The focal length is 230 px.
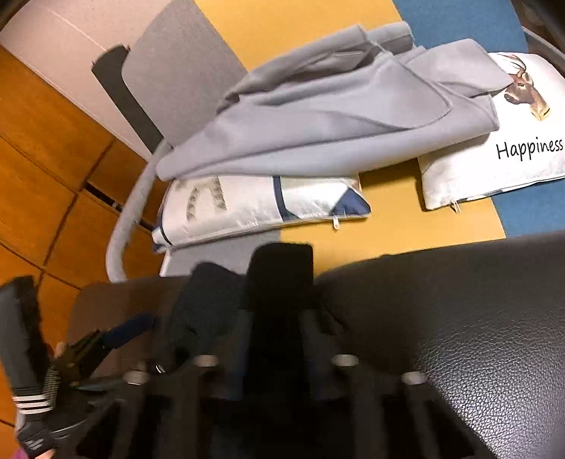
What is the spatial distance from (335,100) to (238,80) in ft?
0.950

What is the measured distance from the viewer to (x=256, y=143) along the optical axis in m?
0.370

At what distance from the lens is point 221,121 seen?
1.394 feet

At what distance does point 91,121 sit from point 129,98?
0.506 meters

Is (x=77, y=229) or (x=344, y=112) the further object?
(x=77, y=229)

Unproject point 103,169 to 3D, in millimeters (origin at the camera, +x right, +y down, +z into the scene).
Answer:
(-853, -318, 867)

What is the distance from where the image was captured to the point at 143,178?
586 mm

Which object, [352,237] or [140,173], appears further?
[140,173]

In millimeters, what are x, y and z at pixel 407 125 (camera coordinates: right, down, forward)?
(158, -136, 246)

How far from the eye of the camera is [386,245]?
0.312m

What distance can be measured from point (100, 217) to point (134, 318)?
3.020ft

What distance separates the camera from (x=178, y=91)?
1.712 feet

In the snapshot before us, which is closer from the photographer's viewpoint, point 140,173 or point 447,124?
point 447,124

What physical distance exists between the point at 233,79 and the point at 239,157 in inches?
10.01

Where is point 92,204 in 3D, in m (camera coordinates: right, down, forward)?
(-0.836, -0.137, 0.788)

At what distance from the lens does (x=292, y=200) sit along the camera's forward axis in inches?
13.84

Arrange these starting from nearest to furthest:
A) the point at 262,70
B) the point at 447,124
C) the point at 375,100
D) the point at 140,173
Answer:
the point at 447,124
the point at 375,100
the point at 262,70
the point at 140,173

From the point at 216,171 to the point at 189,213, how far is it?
0.103 metres

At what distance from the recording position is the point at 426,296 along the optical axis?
99 mm

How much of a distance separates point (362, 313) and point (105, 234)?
3.591 feet

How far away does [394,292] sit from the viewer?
11.1 centimetres

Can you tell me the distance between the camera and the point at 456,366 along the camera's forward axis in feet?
0.233

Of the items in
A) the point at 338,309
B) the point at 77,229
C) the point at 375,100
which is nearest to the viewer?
the point at 338,309
